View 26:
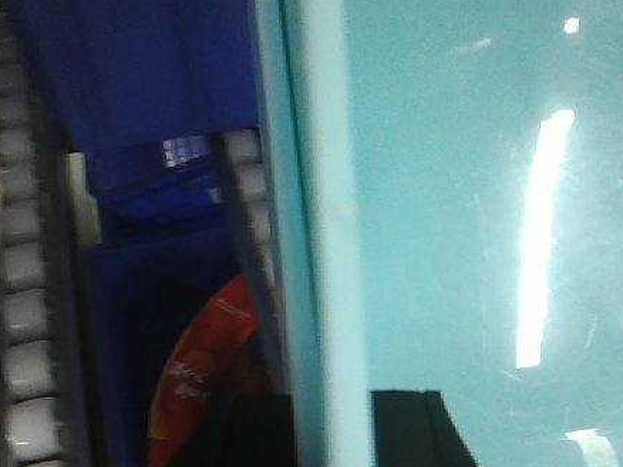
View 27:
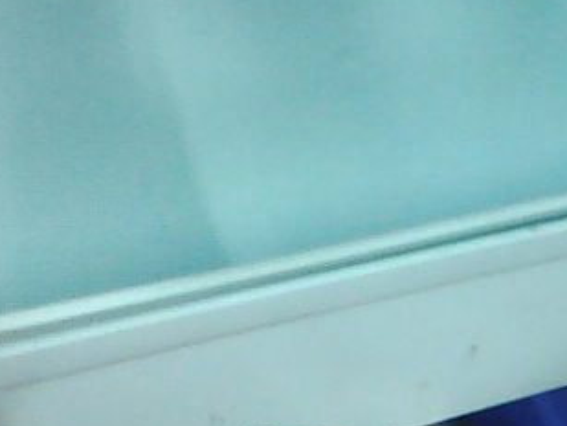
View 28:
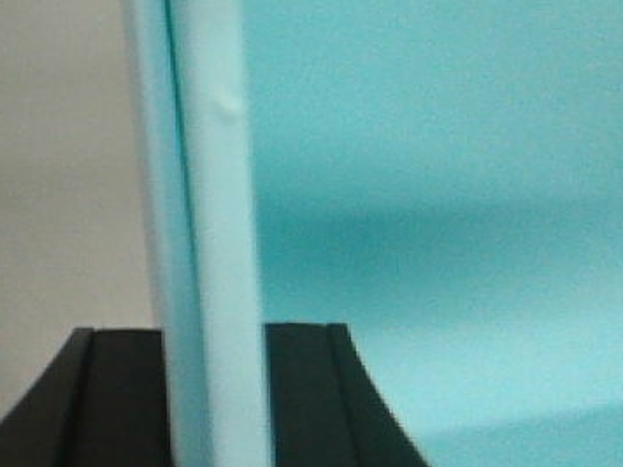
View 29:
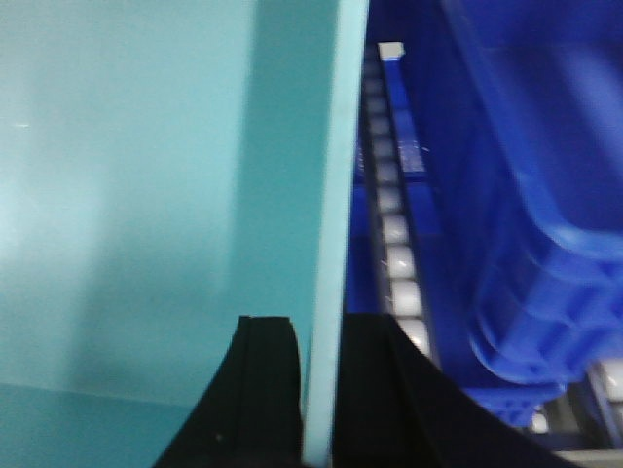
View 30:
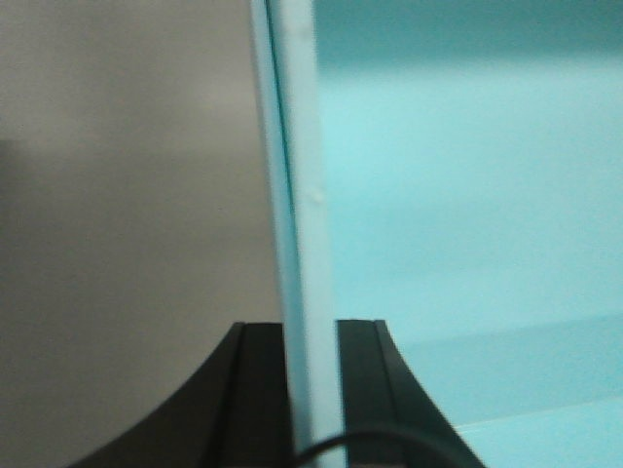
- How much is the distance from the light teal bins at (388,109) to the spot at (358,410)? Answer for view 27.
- 5.5 in
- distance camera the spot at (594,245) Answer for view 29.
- 9.3 in
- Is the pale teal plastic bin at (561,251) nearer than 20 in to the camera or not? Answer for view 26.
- yes
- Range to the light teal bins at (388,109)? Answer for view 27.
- 14.7 in
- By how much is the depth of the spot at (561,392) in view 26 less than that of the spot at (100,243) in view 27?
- 5.0 in
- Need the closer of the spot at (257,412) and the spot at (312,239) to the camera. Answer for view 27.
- the spot at (257,412)
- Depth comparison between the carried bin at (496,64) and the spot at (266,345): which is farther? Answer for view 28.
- the carried bin at (496,64)
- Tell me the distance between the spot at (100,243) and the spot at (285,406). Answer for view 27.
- 3.9 in
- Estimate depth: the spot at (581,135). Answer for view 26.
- 8.0 in
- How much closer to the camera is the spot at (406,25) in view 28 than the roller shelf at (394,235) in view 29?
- 11.1 in
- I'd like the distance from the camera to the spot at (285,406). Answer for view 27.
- 11.0 in
